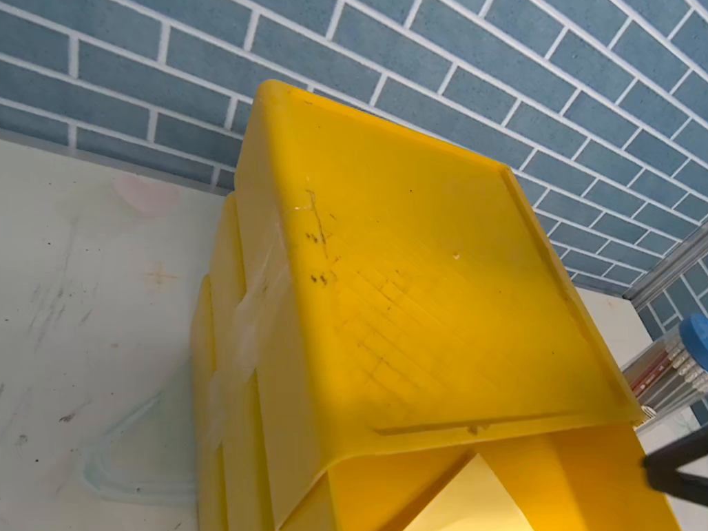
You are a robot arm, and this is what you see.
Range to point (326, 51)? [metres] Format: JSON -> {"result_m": 0.479}
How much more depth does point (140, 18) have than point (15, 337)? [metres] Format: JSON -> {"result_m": 0.080}
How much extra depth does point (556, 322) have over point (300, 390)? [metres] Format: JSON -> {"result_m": 0.071}
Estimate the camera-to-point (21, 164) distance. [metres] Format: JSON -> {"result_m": 0.472}
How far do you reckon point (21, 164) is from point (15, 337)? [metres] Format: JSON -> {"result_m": 0.165}
